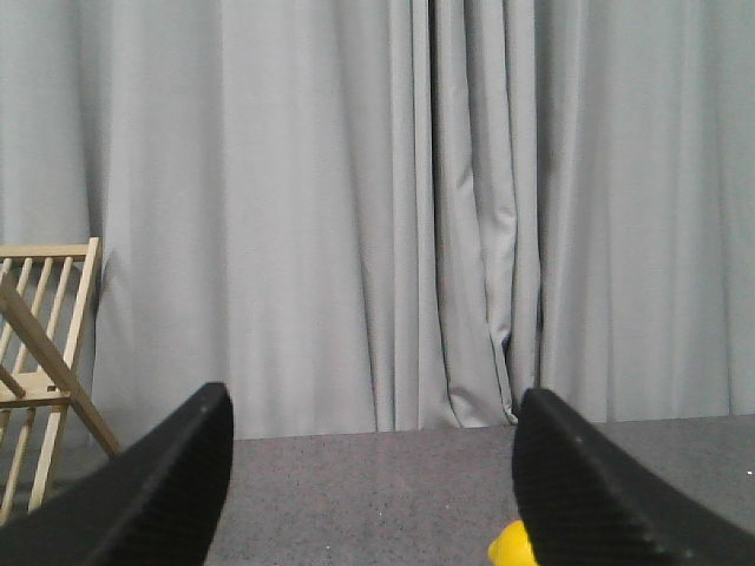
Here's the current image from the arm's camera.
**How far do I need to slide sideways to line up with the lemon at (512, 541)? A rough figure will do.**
It comes to 10 cm to the right.

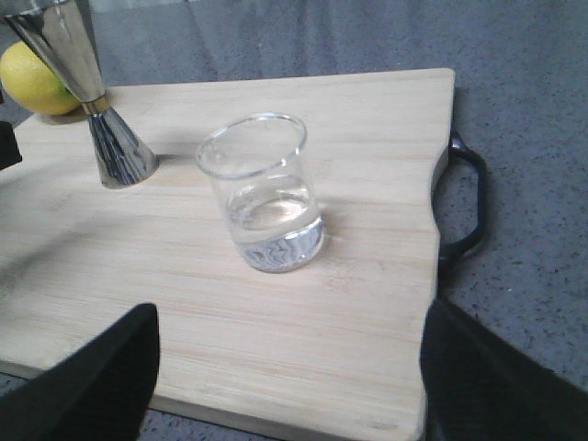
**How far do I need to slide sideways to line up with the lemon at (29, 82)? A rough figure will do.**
It comes to 21 cm to the left.

